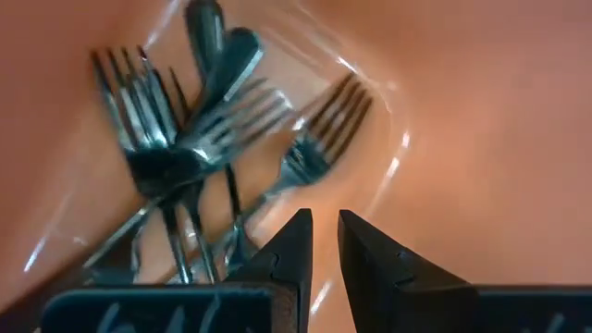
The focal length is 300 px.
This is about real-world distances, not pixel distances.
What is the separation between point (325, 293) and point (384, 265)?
0.437 feet

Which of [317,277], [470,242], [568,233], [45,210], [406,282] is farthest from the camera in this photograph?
[568,233]

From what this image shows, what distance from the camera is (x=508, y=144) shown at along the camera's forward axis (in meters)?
0.212

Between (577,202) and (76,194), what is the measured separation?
1.149 ft

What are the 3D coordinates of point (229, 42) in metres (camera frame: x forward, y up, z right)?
(0.141, 0.060, -0.032)

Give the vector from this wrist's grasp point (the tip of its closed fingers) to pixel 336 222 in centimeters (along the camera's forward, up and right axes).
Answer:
(6.8, -1.2, 1.2)

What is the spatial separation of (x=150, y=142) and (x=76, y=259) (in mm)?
67

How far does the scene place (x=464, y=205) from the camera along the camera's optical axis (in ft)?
0.691

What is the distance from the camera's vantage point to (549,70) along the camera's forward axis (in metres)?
0.208

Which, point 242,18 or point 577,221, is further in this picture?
point 577,221

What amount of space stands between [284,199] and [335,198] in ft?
0.100

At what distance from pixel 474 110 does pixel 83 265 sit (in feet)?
0.793

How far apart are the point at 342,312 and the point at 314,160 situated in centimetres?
10.7

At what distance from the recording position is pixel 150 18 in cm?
12.8

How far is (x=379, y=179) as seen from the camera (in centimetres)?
18.0

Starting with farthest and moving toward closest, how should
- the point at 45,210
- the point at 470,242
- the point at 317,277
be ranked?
the point at 470,242
the point at 317,277
the point at 45,210

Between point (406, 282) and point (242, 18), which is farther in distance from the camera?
point (242, 18)

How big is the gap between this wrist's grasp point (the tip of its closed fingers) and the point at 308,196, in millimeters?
60

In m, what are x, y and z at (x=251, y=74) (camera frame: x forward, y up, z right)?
(0.147, 0.047, -0.023)

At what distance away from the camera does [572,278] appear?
0.262 meters

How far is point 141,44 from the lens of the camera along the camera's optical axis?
13.0 cm

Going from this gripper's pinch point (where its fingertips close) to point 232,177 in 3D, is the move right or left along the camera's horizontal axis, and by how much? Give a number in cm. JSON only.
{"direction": "left", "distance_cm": 4.4}

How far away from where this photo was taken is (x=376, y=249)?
73mm

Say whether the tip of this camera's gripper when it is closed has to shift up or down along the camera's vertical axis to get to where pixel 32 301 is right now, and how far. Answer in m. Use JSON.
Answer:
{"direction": "down", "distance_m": 0.042}

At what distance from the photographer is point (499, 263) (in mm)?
232

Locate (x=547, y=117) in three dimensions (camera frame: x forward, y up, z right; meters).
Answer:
(0.217, 0.039, 0.182)

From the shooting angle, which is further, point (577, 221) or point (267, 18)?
point (577, 221)
